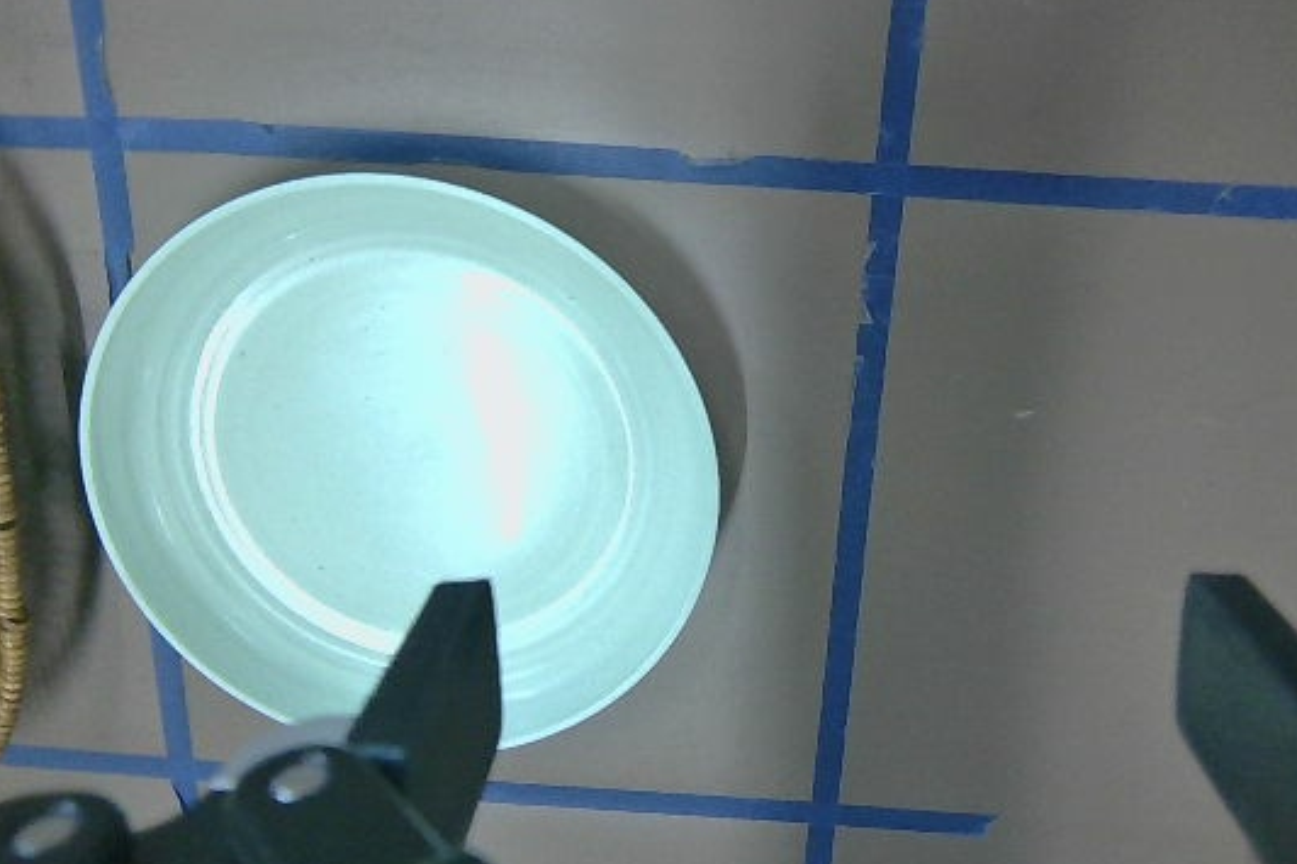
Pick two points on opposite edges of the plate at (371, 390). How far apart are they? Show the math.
Physical size ≈ 19.5 cm
Opposite edges: (83, 417), (716, 492)
Size in the image = √((716 − 83)² + (492 − 417)²) = 637 px
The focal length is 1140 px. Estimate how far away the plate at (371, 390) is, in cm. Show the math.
Distance = focal length × physical size / size in the image = 1140 × 19.5 / 637 = 34.9 cm
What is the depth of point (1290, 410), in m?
0.361
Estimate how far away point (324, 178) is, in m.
0.320
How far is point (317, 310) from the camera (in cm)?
35.2
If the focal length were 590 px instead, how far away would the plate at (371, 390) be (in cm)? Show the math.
Distance = focal length × physical size / size in the image = 590 × 19.5 / 637 = 18.1 cm
